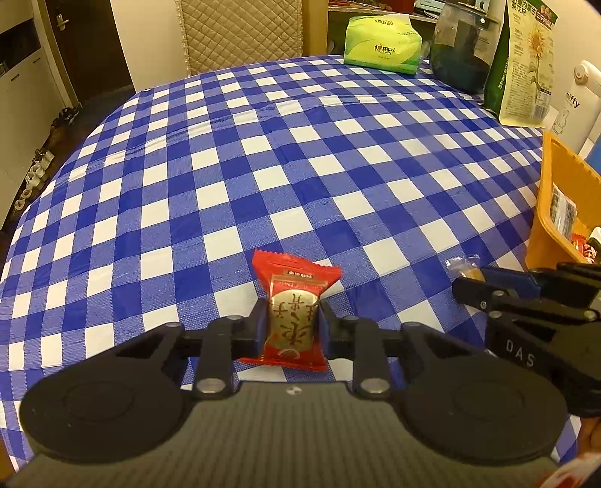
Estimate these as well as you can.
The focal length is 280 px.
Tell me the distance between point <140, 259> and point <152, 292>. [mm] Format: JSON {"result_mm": 35}
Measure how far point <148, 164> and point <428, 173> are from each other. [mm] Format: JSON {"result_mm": 298}
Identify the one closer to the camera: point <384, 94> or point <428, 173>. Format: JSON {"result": "point <428, 173>"}
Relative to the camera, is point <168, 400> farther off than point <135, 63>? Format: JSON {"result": false}
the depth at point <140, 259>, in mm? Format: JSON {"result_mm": 203}
